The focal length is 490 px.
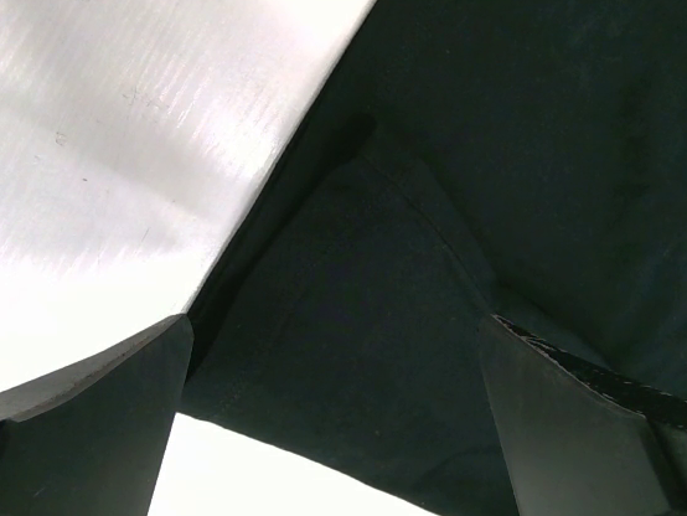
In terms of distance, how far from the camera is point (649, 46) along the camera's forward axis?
0.672 ft

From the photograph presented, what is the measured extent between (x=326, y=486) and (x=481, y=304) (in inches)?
4.72

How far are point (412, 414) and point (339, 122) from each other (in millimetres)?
142

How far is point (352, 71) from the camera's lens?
0.173m

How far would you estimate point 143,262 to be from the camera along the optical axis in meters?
0.174

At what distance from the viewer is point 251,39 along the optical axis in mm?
159

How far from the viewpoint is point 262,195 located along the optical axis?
7.04 inches

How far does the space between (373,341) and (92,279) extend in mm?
115

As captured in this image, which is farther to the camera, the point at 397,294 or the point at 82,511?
the point at 397,294

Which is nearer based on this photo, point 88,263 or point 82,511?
point 82,511

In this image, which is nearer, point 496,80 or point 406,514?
point 496,80

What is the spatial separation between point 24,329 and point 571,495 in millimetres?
177

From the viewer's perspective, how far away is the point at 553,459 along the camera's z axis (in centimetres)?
9.7

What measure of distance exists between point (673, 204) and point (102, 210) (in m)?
0.257

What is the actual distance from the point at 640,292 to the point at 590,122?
10.2 centimetres

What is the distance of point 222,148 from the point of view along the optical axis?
0.169 meters

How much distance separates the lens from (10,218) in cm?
15.7

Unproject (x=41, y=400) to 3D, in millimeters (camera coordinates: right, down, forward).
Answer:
(-52, 24, 81)

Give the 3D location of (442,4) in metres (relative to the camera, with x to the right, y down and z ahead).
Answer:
(0.035, -0.090, 0.174)

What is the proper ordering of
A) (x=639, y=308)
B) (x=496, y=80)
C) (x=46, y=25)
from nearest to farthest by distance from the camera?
(x=46, y=25), (x=496, y=80), (x=639, y=308)

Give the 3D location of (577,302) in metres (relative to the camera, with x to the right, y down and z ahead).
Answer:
(0.117, 0.022, 0.243)

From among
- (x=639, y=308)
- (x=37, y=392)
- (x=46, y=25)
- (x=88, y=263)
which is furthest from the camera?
(x=639, y=308)

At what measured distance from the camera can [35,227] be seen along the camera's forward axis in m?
0.160
